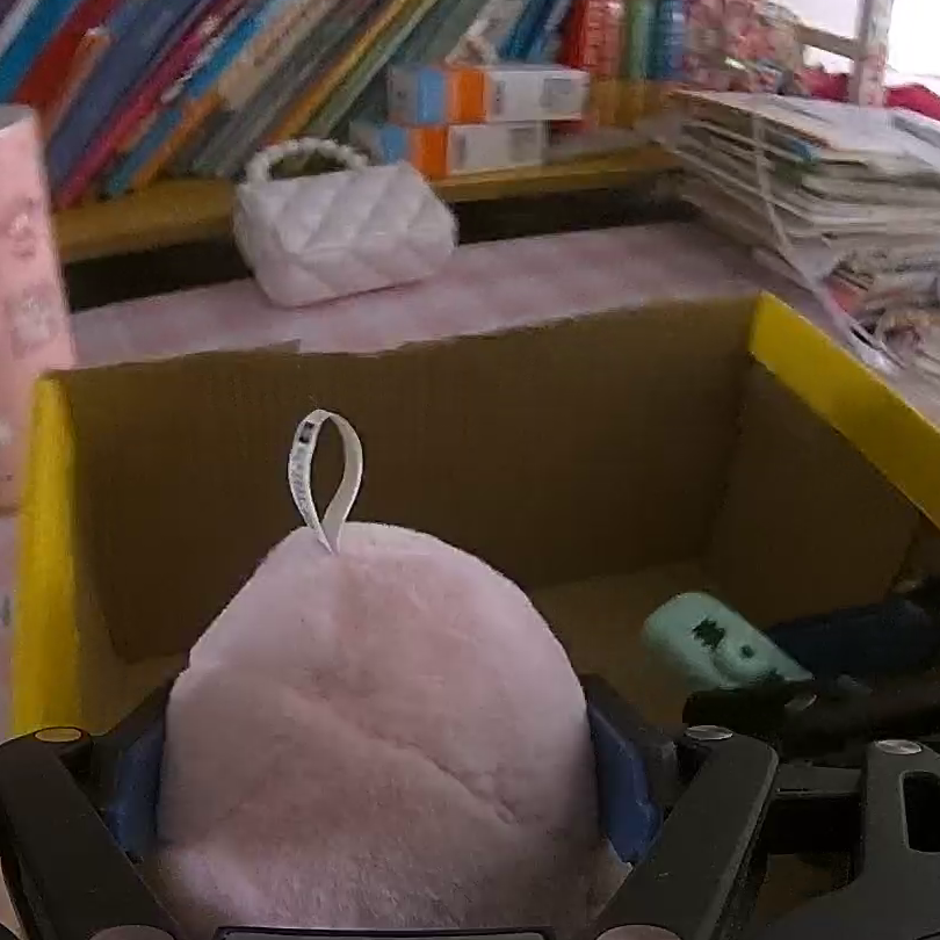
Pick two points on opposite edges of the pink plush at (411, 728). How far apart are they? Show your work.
Actual span ≈ 5.8 cm
Endpoints: (166, 732), (586, 726)
Apparent span = √((586 - 166)² + (732 - 726)²) = 420 px
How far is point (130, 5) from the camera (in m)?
0.499
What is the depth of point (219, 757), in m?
0.107
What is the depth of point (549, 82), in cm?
60.6
